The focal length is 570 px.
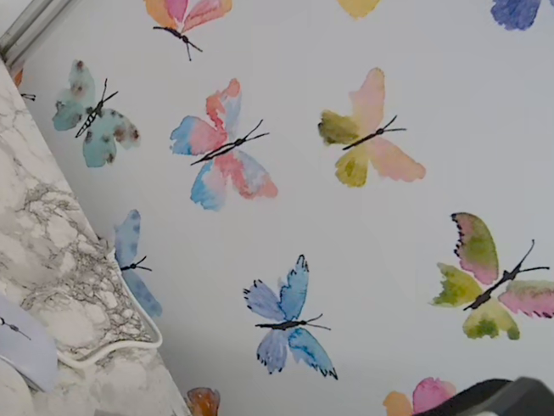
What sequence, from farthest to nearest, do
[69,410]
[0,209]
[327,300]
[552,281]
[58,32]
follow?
[58,32] → [327,300] → [552,281] → [0,209] → [69,410]

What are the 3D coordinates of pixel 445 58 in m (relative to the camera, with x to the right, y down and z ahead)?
(0.161, -0.145, 0.696)

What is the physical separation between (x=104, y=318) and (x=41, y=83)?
37.7 centimetres

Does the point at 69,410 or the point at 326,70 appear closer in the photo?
the point at 69,410

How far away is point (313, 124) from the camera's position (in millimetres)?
728

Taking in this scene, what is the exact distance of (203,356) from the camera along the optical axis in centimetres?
77.0

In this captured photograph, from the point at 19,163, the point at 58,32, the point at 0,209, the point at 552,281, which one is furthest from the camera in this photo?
the point at 58,32

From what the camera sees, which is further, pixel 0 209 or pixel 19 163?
pixel 19 163

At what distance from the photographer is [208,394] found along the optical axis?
771mm

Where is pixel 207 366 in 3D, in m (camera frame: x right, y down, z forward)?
(-0.096, 0.200, 0.769)

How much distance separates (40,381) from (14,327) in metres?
0.05

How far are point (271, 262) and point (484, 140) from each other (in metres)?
0.25

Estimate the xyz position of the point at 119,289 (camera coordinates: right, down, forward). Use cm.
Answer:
(-19.8, 9.6, 69.7)

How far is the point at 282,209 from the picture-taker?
29.07 inches

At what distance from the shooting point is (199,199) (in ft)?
2.50

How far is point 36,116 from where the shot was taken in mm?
810

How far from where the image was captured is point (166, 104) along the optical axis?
2.509 ft

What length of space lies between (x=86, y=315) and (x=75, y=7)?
1.417ft

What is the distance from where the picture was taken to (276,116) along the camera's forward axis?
736 millimetres

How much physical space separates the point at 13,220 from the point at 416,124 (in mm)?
450

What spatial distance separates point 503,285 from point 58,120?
0.59m

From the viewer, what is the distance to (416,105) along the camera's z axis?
70.5 cm

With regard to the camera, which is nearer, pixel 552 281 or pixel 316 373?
pixel 552 281
